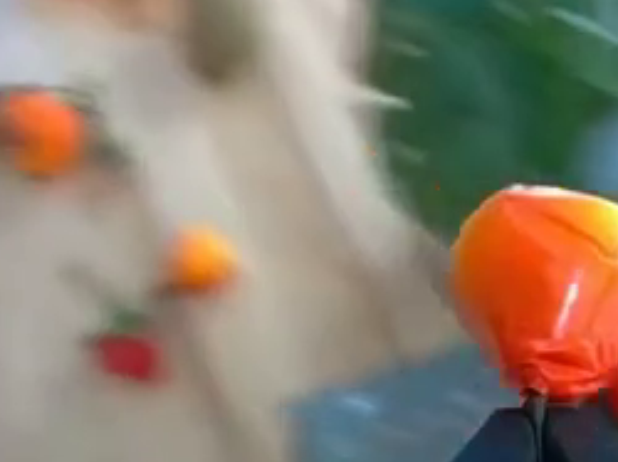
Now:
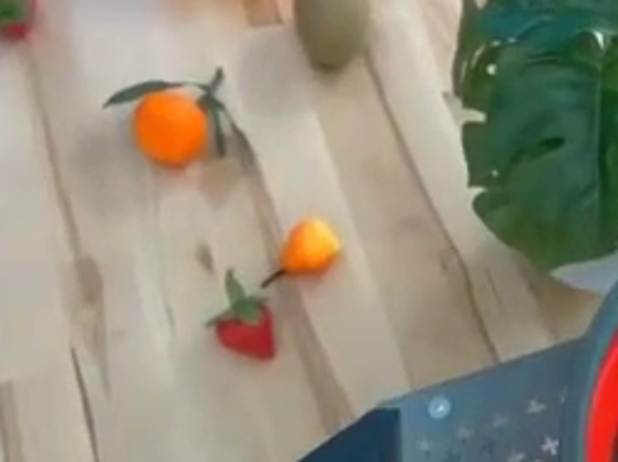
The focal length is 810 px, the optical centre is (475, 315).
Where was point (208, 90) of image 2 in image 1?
[86, 98]
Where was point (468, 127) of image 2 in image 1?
[385, 116]
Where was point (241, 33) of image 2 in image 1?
[120, 41]
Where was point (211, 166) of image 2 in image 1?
[88, 179]
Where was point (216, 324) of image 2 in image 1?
[94, 343]
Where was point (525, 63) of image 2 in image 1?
[436, 26]
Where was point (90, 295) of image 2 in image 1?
out of view
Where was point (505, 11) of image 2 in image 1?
out of view
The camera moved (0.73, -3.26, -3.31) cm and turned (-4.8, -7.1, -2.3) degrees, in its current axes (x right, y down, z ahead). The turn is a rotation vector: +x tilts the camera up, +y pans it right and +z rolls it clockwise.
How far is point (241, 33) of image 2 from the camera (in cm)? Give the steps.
In image 1: (120, 41)
Lens distortion: small
Corrected for the turn = (120, 41) rotated by (4.8, 7.1, 2.3) degrees = (237, -35)
Parallax in y = -35 − 33 = -68 px
Pixels from centre = -35 − 315 = -350 px
Depth = (focal length × move down − pixels from centre × move ahead) ÷ parallax = (810 × (-3.26) − (-350) × (-3.31)) ÷ (-68) = (-2640.6 − 1158.5) ÷ (-68) = -3799.1 ÷ (-68) = 55.9 cm
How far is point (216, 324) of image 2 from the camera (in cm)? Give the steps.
In image 1: (94, 343)
Lens distortion: small
Corrected for the turn = (94, 343) rotated by (4.8, 7.1, 2.3) degrees = (211, 263)
Parallax in y = 263 − 324 = -61 px
Pixels from centre = 263 − 315 = -52 px
Depth = (focal length × move down − pixels from centre × move ahead) ÷ parallax = (810 × (-3.26) − (-52) × (-3.31)) ÷ (-61) = (-2640.6 − 172.12) ÷ (-61) = -2812.72 ÷ (-61) = 46.1 cm
